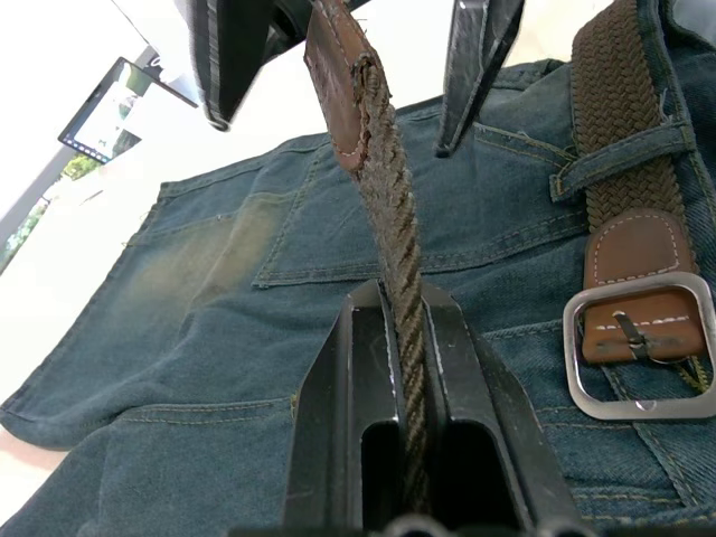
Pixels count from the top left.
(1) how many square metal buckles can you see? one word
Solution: One
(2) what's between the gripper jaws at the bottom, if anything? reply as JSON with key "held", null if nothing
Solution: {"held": "brown woven belt with a leather tip"}
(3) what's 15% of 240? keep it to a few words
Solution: It's 36
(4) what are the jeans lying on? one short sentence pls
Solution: The jeans are lying on a white surface.
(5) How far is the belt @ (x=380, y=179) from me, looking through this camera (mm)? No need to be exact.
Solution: about 73 mm
